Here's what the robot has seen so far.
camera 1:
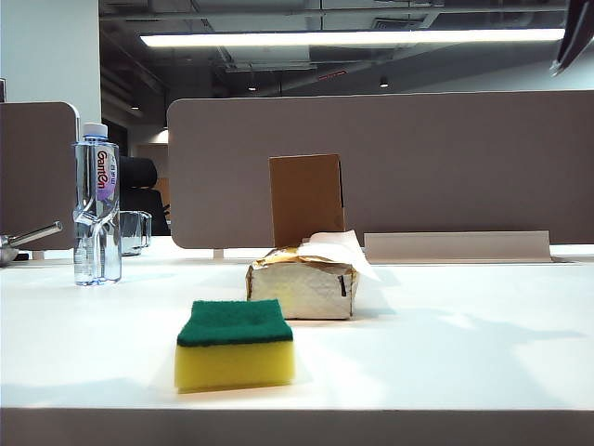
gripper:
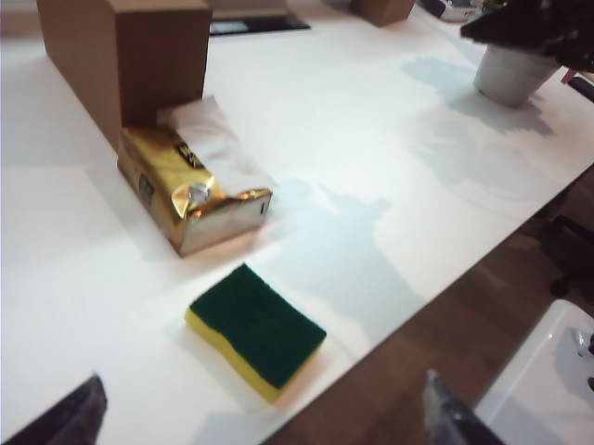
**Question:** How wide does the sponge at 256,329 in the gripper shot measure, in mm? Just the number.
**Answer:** 69

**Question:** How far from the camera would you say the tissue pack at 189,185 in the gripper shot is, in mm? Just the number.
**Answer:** 392

